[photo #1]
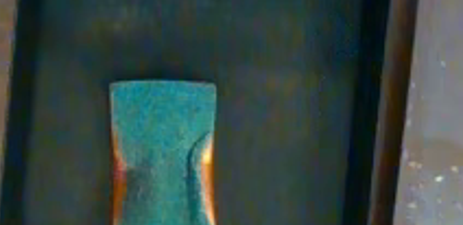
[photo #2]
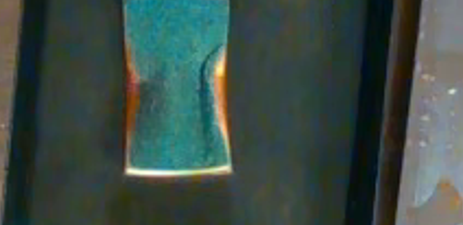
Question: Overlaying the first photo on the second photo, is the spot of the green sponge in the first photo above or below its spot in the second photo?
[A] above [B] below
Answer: [B]

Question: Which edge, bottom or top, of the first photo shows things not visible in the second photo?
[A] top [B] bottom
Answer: [A]

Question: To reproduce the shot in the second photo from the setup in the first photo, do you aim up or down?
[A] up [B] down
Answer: [B]

